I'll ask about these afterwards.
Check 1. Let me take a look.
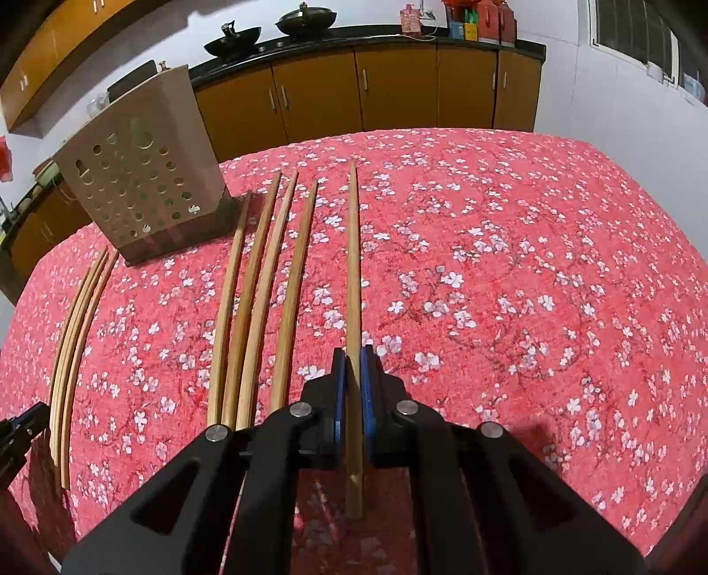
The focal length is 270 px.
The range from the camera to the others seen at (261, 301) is 15.3cm.
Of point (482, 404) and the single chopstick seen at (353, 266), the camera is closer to point (482, 404).
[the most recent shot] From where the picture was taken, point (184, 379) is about 12.7cm away.
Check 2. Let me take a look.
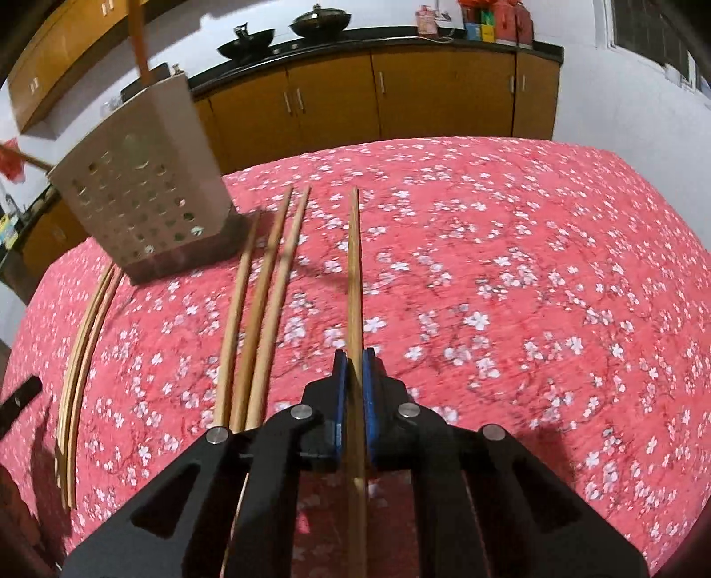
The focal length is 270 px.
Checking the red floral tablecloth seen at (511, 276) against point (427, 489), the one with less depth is point (427, 489).
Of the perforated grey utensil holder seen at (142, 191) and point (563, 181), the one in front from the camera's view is the perforated grey utensil holder seen at (142, 191).
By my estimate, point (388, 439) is 6.6cm from the camera.
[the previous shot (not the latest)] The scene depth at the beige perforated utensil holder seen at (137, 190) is 15.0cm.
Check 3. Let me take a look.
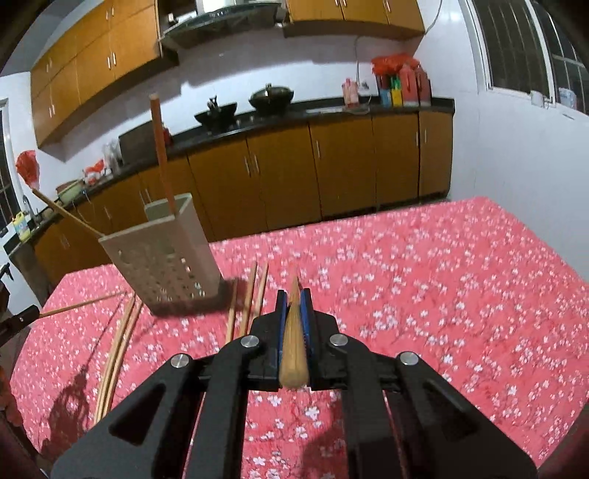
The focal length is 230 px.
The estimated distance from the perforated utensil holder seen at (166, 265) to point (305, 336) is 21.4cm.
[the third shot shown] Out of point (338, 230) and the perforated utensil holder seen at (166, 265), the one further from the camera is point (338, 230).
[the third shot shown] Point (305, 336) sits 8.0cm from the camera.
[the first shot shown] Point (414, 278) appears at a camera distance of 15.5cm.
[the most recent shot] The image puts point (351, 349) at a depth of 6.8cm.
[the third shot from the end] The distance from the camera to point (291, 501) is 4.6cm.
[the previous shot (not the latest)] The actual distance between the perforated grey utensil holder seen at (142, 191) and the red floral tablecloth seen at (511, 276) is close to 24.6cm.
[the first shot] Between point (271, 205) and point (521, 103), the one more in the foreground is point (271, 205).
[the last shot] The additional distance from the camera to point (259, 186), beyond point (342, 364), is 129.7cm.
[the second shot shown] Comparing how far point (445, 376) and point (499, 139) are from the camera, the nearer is point (445, 376).
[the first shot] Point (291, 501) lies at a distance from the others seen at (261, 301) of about 12.1cm.
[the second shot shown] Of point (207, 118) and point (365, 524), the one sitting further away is point (207, 118).
